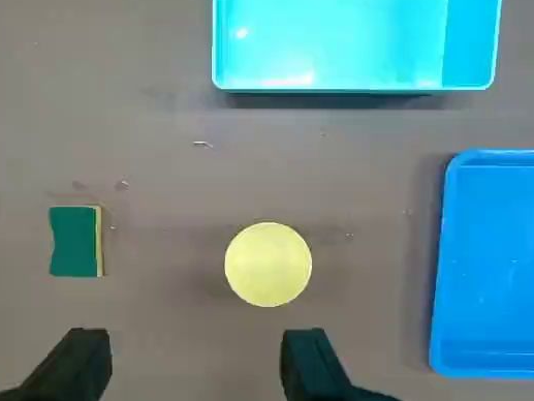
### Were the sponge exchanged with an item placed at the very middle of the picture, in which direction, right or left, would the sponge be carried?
right

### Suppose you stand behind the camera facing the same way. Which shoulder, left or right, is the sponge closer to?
left

